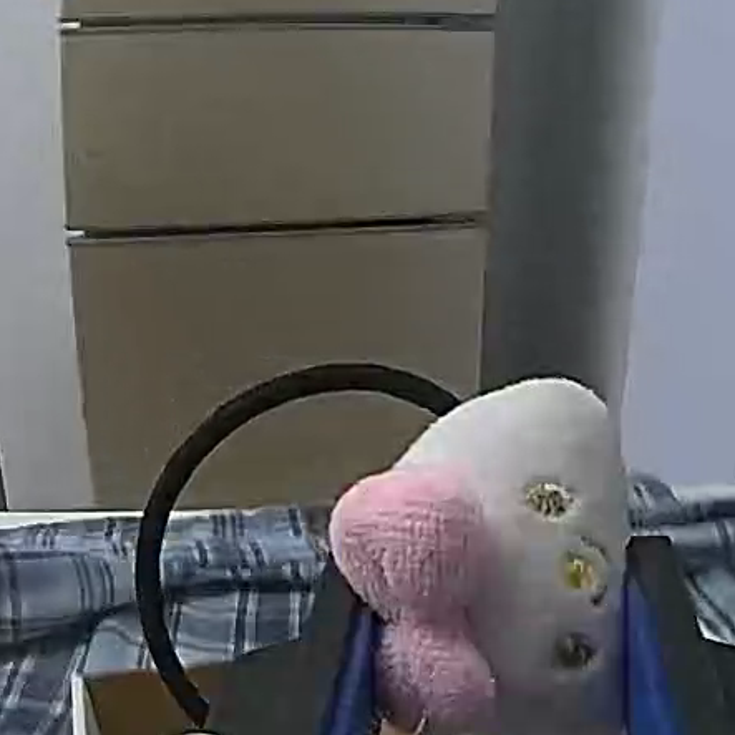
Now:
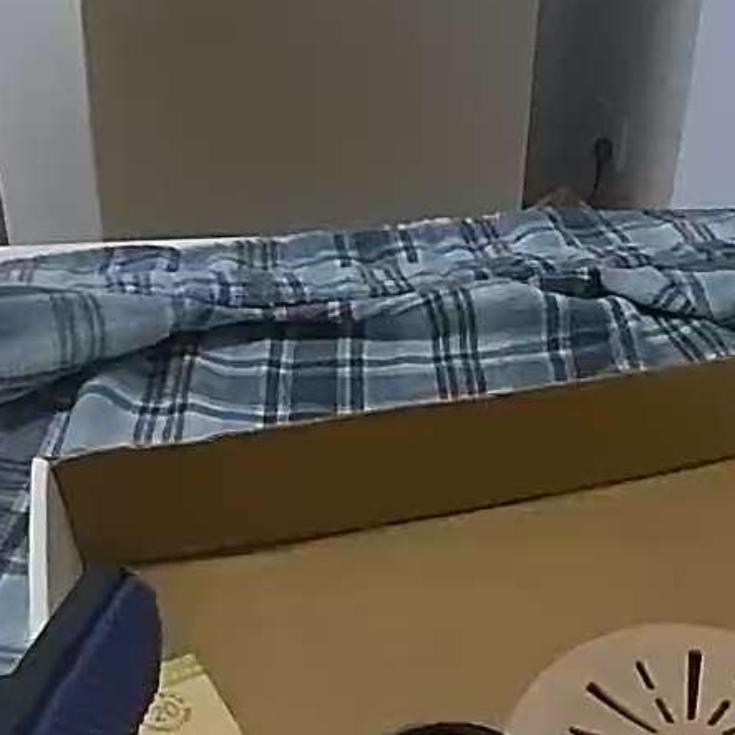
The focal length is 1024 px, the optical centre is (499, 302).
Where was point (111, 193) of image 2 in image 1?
[100, 450]
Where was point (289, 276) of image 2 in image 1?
[252, 544]
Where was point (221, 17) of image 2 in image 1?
[198, 292]
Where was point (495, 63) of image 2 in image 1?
[446, 330]
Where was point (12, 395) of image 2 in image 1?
[44, 631]
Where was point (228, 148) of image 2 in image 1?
[206, 410]
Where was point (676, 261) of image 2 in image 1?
hidden
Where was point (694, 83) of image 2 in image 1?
[633, 337]
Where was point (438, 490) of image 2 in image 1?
hidden
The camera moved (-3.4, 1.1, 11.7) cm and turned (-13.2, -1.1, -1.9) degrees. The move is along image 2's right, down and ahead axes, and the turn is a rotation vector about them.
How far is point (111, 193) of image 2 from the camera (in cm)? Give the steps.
Same point in image 1: (100, 450)
Lens distortion: too large to triangulate
Estimated depth ≈ 111.5 cm
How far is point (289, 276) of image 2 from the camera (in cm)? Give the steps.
Same point in image 1: (252, 544)
Lens distortion: too large to triangulate
Estimated depth ≈ 38.7 cm
